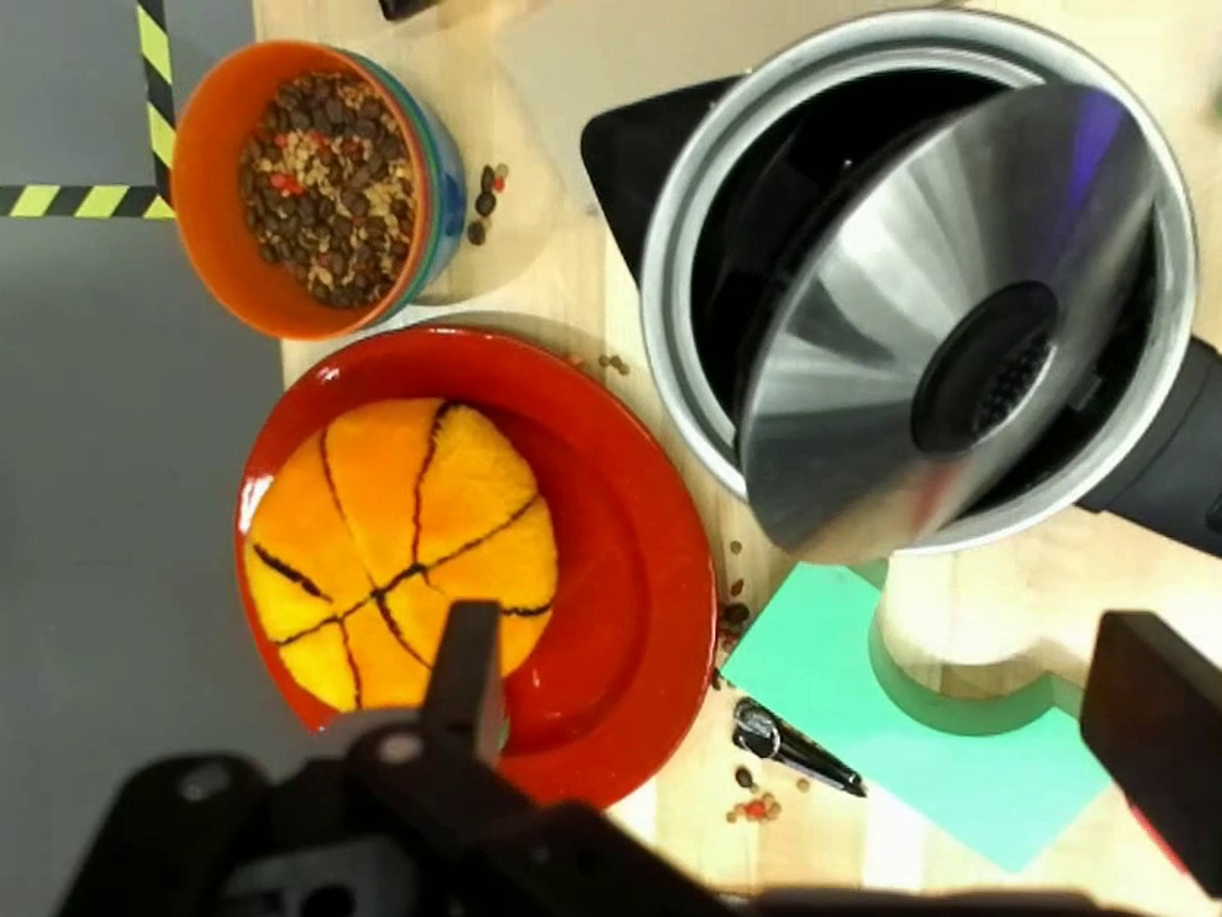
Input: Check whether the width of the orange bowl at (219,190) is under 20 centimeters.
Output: yep
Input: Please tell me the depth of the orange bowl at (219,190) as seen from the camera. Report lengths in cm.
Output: 47.6 centimeters
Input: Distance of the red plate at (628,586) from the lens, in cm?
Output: 50.6 centimeters
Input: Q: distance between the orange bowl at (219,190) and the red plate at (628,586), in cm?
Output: 25.6 centimeters
